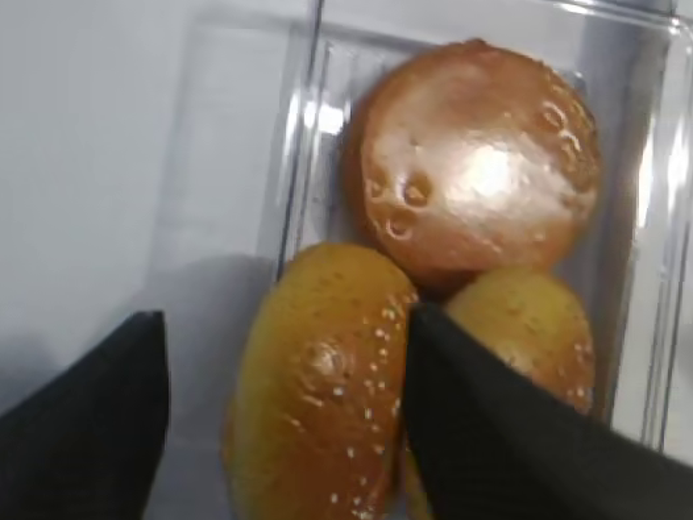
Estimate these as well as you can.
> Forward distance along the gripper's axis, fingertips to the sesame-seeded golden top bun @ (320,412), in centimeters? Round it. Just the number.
3
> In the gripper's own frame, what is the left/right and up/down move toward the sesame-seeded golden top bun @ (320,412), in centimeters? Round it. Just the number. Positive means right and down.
(1, 3)
